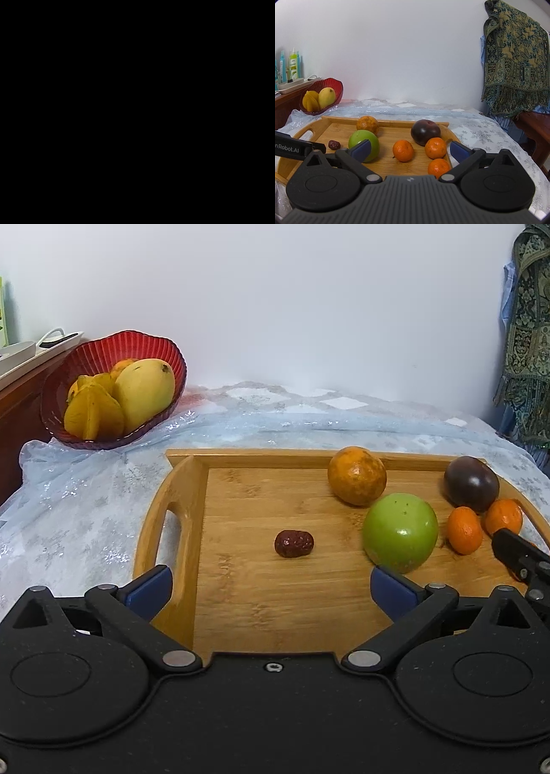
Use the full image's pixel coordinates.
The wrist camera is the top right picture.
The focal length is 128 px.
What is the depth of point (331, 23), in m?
0.505
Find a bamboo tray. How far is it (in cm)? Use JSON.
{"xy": [398, 131], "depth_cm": 32.1}
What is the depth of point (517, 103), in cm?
49.8
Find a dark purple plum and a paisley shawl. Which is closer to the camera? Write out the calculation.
Dark purple plum: pixel (425, 131), depth ≈ 25.7 cm
Paisley shawl: pixel (515, 68), depth ≈ 47.6 cm
Depths: 25.7 < 47.6
Closer: dark purple plum
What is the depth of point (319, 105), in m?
0.395
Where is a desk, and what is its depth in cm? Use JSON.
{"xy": [477, 131], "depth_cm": 36.1}
